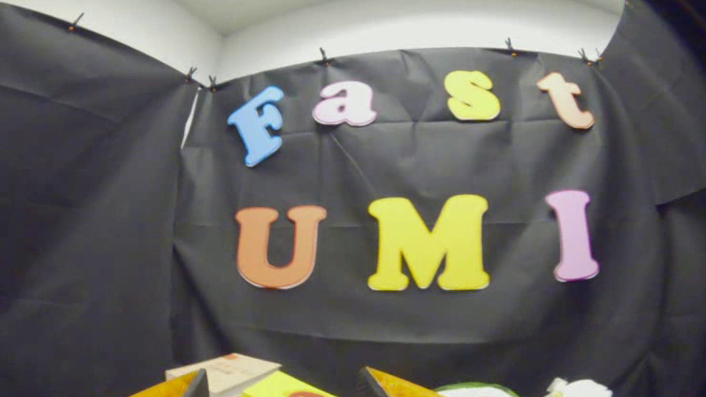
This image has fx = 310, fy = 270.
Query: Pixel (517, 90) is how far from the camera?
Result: About 37.5in from the camera.
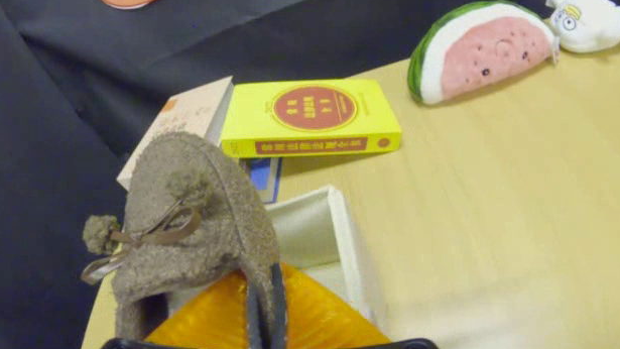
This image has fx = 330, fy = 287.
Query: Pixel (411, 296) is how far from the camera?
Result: About 13.0in from the camera.
